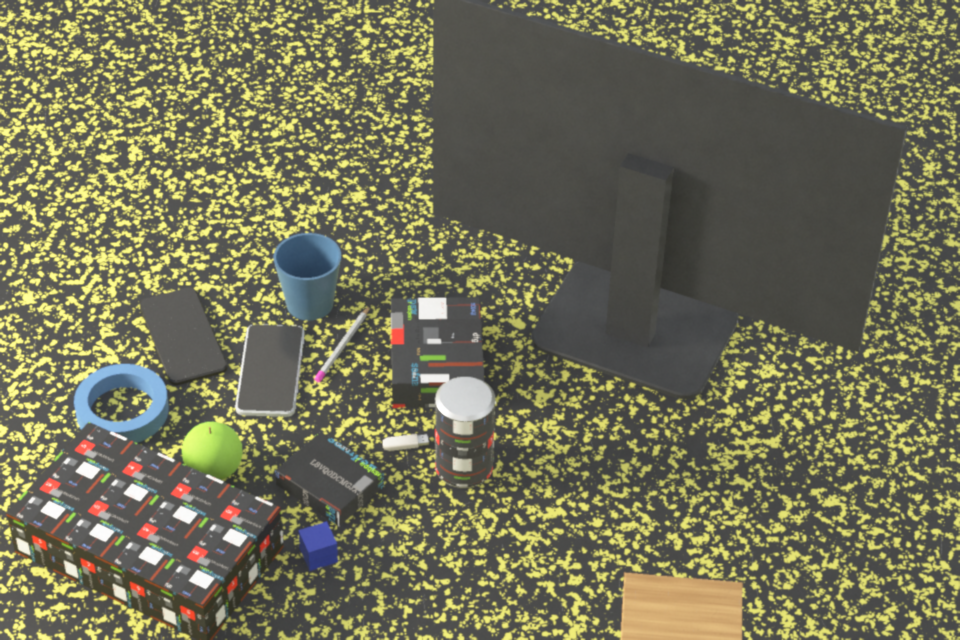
(1) Range to point <372, 466> (m)? Number only.
Solution: 2.39
(2) Checking: how far is the phone at <270, 370> from my camera right now (m)? Number only.
Solution: 2.52
(3) Straight-line distance, the monitor at <657, 192> to the box at <433, 346> (m)? Number only.
Solution: 0.33
(4) what is distance of the monitor at <657, 192> to the camera
(Unit: m) Number only.
Solution: 2.38
(5) What is the direct line distance between the phone at <270, 370> and point <372, 466> (m)? Number only.
Solution: 0.21
(6) Is the box at <433, 346> at less than 1 meter from the camera?
Solution: no
(7) depth of point <360, 473>
(Unit: m) Number only.
Solution: 2.38
(8) What is the distance between the camera and point <783, 359> (m)? Number only.
Solution: 2.56
